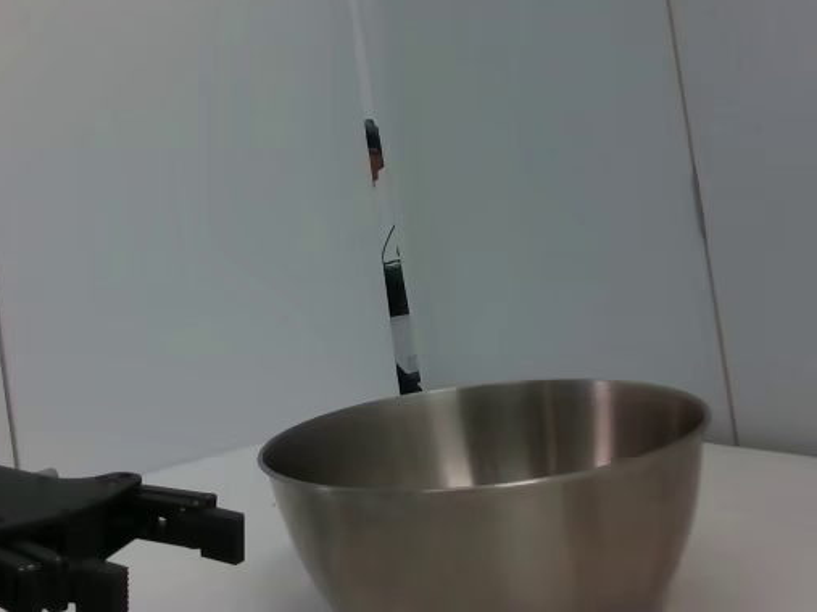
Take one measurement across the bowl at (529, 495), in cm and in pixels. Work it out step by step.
True size: about 18.2 cm
Edges: (276, 496), (695, 496)
Apparent size = 695 - 276 = 419 px
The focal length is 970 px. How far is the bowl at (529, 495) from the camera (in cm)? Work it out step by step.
Depth = focal length * true size / apparent size = 970 * 18.2 / 419 = 42.1 cm
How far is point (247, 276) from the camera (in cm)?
97.2
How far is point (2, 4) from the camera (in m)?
0.858
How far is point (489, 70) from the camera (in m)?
0.896
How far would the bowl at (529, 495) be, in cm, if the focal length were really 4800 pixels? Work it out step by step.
Depth = focal length * true size / apparent size = 4800 * 18.2 / 419 = 208.5 cm
